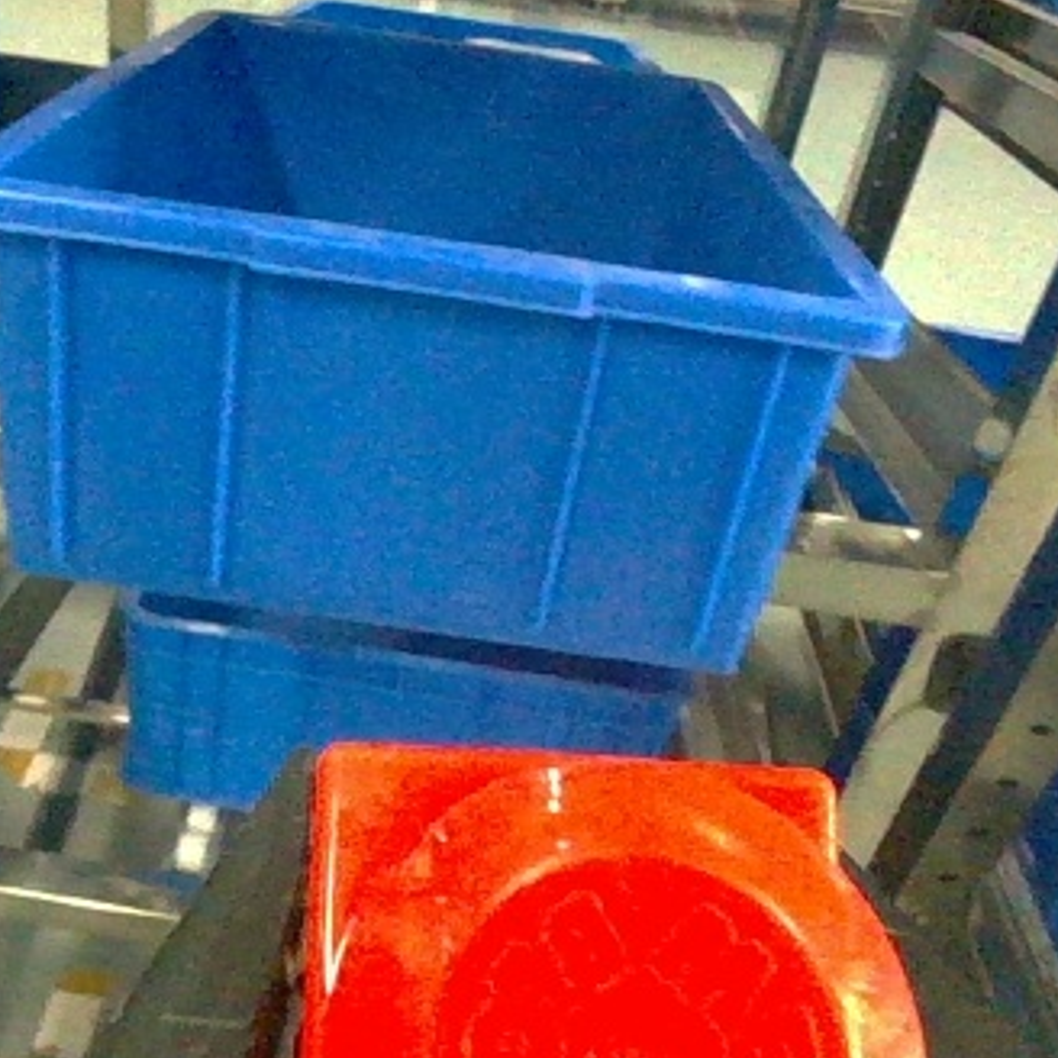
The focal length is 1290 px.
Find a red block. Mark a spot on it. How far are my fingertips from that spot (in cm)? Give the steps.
Where the fingertips would meet: at (521, 792), depth ~ 10.1 cm
Red block: at (611, 1008), depth ~ 6.4 cm
Forward = object depth - fingertip depth = 6.4 - 10.1 = -3.7 cm
Right of the fingertips ~ 0.1 cm
Down from the fingertips ~ 0.3 cm
Distance = sqrt(forward**2 + right**2 + down**2) = sqrt((-3.7)**2 + 0.1**2 + 0.3**2) = 3.7 cm
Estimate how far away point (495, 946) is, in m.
0.066
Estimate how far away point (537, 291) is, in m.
0.462
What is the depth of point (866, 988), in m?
0.066
